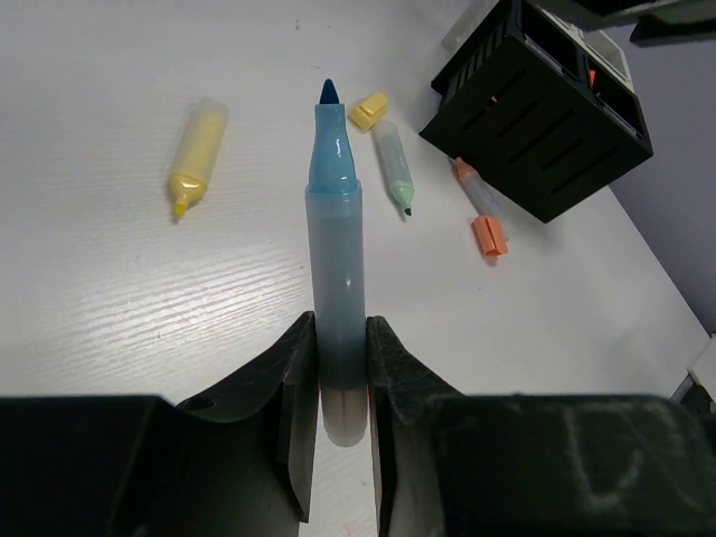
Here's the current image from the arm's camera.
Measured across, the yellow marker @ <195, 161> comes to 0.023 metres.
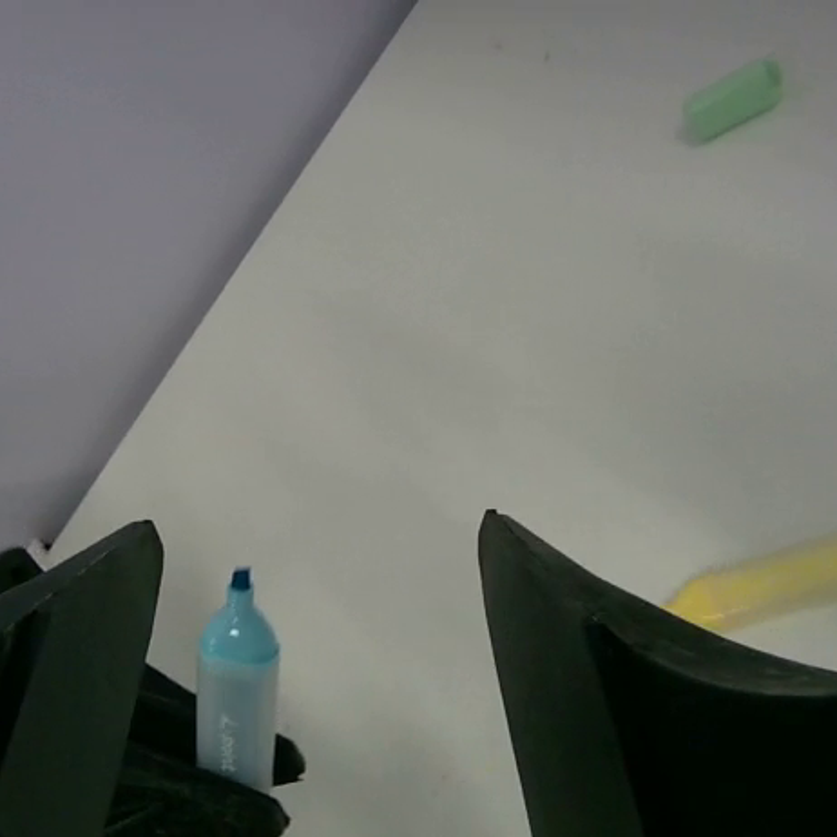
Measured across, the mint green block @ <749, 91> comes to 0.023 metres.
